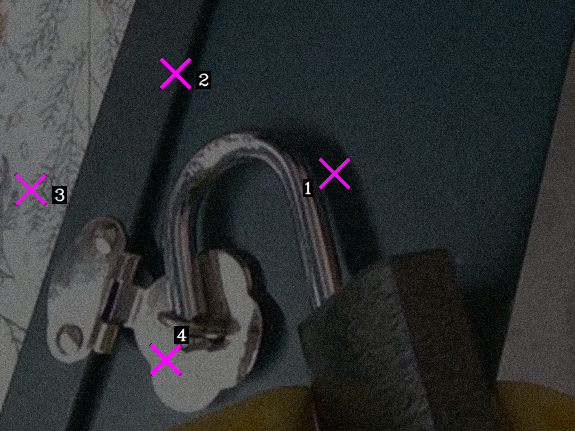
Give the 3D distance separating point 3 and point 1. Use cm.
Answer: 24.5
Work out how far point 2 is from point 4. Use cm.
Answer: 4.5
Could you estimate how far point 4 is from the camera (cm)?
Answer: 11.5
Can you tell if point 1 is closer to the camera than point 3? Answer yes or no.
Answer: Yes
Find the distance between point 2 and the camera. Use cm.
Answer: 12.2
